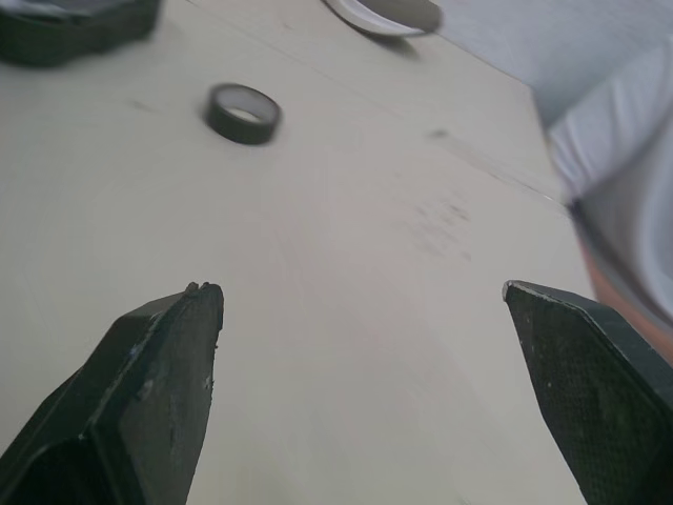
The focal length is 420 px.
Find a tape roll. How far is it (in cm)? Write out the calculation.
Position in the image: (242, 113)
Endpoints: (208, 103), (277, 126)
Apparent span = √((277 − 208)² + (126 − 103)²) = 73 px
Real span ≈ 4.7 cm
Depth = focal length × real span / apparent span = 420 × 4.7 / 73 = 27.0 cm
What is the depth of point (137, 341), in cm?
6.5
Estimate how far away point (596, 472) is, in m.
0.07
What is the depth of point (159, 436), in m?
0.06
